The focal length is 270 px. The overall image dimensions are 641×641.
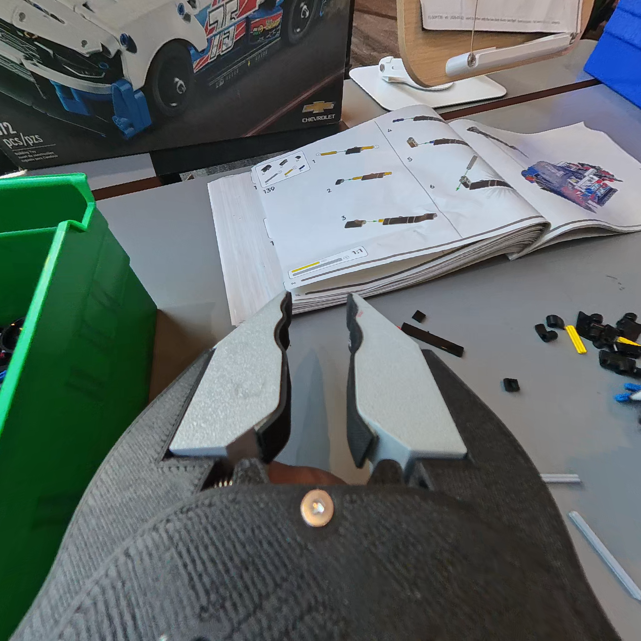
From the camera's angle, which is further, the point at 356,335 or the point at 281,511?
the point at 356,335

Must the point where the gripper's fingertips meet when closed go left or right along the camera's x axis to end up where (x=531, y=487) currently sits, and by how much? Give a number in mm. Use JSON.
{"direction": "right", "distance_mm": 45}

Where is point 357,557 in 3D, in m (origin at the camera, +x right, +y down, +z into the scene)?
(0.006, 0.039, 0.044)

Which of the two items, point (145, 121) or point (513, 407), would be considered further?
point (145, 121)

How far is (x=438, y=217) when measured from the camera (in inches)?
8.84

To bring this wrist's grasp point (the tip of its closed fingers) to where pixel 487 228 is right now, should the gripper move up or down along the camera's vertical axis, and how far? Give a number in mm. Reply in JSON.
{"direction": "up", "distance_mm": 58}

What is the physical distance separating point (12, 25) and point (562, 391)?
51.6 centimetres

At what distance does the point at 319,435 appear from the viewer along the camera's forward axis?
0.173 meters

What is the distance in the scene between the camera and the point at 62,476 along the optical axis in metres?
0.098

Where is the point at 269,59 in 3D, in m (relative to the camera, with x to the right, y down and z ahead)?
(-0.056, -0.286, 0.296)

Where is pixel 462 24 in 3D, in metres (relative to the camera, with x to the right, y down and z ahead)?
(0.155, -0.324, 0.294)

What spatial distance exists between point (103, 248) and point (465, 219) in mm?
252

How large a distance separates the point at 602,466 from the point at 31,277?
1.238 feet

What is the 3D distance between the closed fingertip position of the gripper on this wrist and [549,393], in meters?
0.180

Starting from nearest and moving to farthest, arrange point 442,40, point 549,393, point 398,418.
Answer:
1. point 398,418
2. point 549,393
3. point 442,40

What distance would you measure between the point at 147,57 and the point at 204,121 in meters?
0.068

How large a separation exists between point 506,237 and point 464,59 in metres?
0.242

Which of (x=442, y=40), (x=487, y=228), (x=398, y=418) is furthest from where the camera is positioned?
(x=442, y=40)

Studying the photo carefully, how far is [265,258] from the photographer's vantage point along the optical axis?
0.786ft

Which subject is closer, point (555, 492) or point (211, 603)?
point (211, 603)

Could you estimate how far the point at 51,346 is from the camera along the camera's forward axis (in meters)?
0.099

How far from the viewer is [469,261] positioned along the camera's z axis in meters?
0.227

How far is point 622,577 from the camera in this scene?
0.457ft

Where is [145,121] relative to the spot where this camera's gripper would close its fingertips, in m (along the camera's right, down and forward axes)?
(-0.195, -0.207, 0.148)

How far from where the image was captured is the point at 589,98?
440mm

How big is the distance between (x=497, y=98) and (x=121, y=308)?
0.597 m

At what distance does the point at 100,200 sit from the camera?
0.280 metres
